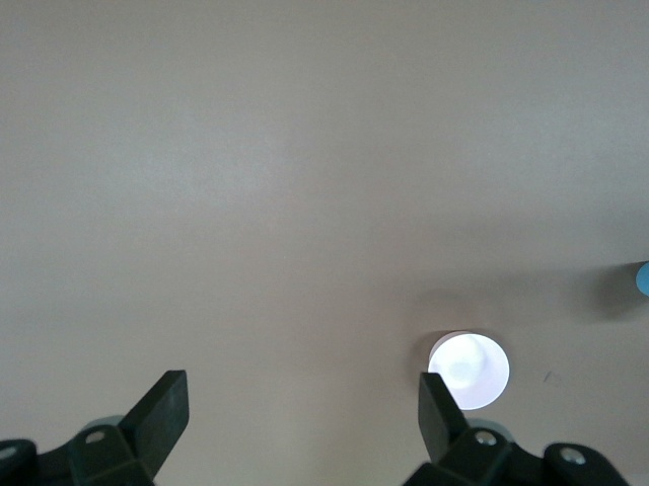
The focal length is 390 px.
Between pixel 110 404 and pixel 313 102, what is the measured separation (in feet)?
1.92

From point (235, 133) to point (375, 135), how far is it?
0.674 feet

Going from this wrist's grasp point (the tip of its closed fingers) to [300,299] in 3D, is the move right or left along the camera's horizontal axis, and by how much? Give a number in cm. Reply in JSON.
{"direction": "left", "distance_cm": 3.1}

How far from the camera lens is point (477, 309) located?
0.60 metres

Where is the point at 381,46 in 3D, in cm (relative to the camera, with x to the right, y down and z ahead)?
(7.7, -28.5, 55.3)

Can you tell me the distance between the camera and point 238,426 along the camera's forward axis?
64.2 cm

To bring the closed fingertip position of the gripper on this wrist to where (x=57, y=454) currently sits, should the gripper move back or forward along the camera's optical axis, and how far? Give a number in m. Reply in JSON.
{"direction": "back", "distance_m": 0.059}

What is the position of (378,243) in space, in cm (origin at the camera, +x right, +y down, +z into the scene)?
(7.7, -0.6, 59.3)

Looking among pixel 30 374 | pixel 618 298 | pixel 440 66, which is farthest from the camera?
pixel 30 374

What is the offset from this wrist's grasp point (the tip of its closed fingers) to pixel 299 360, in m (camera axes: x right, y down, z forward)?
(-0.034, 0.118, 0.458)

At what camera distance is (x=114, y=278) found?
61.5 cm

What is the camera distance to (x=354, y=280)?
60.2 cm

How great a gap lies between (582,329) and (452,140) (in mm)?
354

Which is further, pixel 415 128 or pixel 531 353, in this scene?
pixel 531 353

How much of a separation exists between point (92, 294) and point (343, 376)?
0.42 m

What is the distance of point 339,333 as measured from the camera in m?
0.61

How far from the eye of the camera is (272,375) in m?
0.63

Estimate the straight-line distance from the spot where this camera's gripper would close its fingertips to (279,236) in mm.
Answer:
444

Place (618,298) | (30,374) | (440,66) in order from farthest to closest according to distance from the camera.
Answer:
(30,374)
(618,298)
(440,66)

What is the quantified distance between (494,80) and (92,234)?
642 millimetres

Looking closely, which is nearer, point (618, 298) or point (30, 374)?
point (618, 298)

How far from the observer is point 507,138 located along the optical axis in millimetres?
565

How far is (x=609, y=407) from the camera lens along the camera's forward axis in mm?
615

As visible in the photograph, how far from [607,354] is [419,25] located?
570 millimetres

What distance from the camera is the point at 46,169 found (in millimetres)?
595

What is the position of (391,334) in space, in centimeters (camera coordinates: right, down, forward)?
(10.0, 13.6, 61.1)
